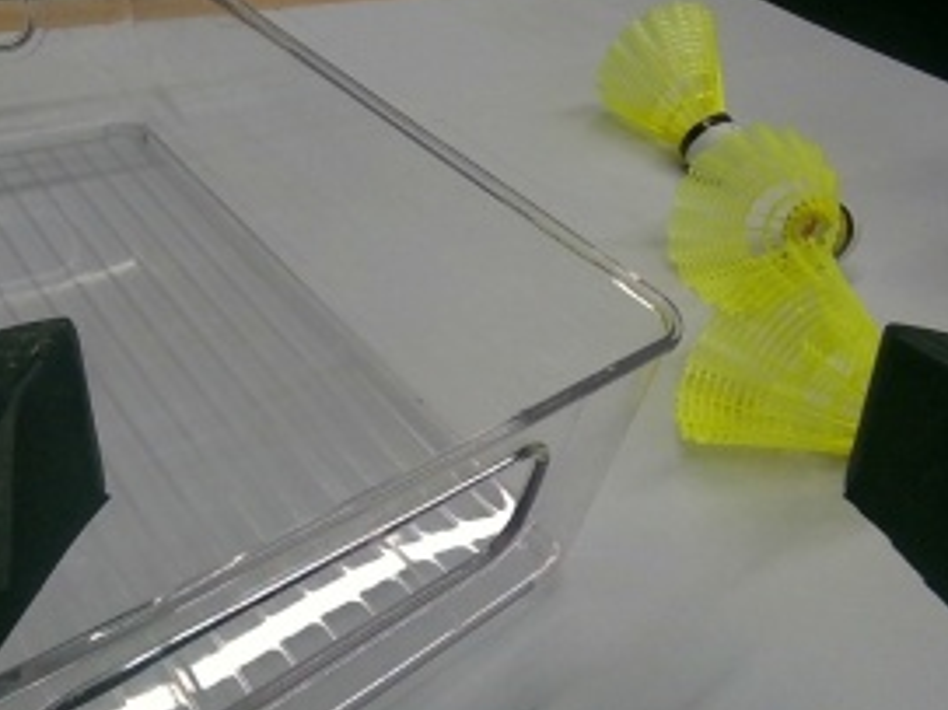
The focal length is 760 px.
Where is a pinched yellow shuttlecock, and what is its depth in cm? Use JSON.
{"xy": [662, 89], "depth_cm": 35.2}
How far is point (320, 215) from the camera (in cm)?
23.7
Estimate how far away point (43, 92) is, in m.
0.28
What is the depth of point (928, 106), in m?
0.51
